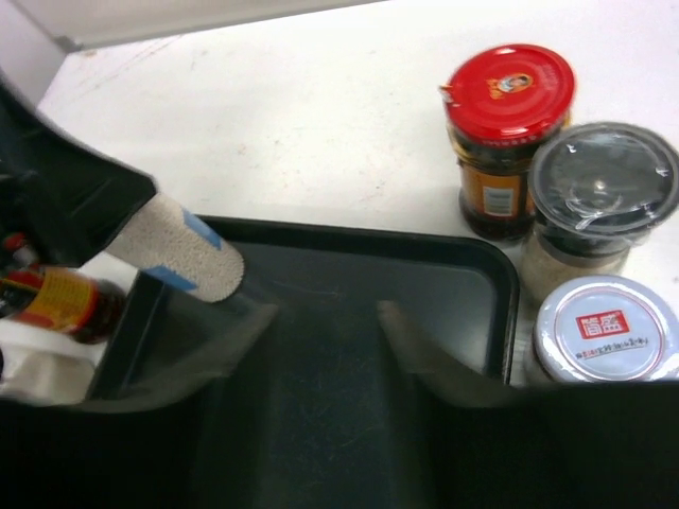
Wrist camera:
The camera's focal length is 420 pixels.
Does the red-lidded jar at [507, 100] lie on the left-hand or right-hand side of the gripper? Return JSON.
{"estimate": "right"}
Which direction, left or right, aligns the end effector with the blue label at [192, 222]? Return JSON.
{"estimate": "left"}
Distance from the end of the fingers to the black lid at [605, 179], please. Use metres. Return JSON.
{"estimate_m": 0.146}
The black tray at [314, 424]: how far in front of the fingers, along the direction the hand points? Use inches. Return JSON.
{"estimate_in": 1.0}
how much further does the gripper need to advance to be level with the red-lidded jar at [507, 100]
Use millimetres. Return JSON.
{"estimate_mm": 122}
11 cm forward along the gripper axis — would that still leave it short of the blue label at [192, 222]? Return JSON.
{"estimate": true}
